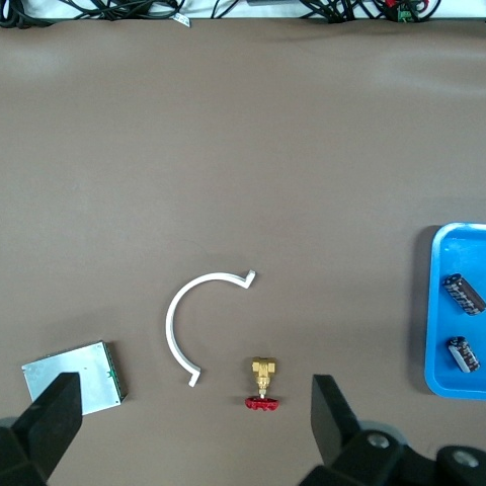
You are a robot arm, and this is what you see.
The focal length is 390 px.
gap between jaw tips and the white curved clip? The gap is 43.3 cm.
